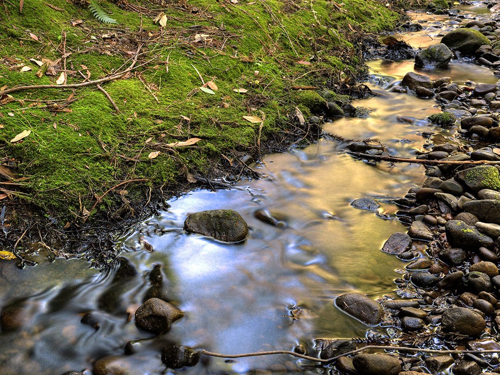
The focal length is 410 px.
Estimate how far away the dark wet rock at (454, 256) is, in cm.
343.0
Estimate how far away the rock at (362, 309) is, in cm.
299.5
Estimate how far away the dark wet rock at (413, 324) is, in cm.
286.3
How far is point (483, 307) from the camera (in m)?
2.926
